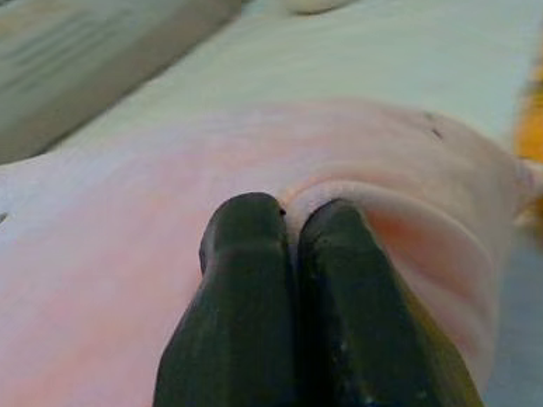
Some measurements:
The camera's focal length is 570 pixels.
In terms of distance to the camera, between pixel <257, 270> and pixel <399, 16> the larger belongs to pixel <399, 16>.
The direct distance between pixel <399, 16> and pixel <257, 270> works out to 35.8 inches.
The direct distance between pixel <455, 281> and pixel <531, 230> works out to 12.0 inches.
The picture puts pixel <292, 236> at a depth of 3.7 inches.
Pixel <531, 230> appears at a camera distance of 15.4 inches.
Of the two, pixel <253, 282> and pixel <455, 281>, the farther is pixel <455, 281>.
From the viewpoint of this photo, pixel <362, 24> is 37.0 inches away.
